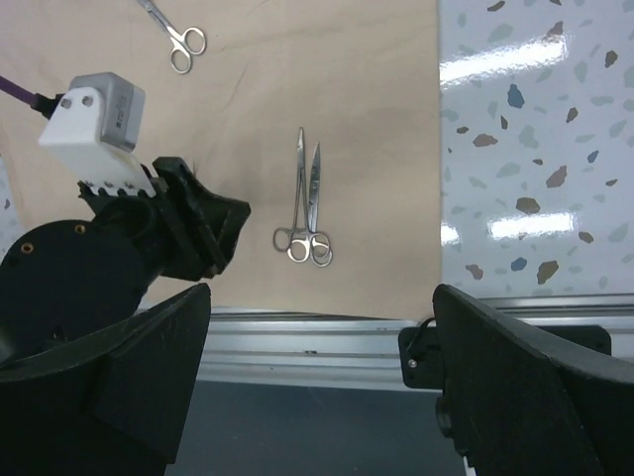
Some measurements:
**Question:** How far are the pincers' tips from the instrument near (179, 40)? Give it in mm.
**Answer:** 403

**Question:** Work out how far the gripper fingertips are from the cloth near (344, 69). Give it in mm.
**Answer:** 300

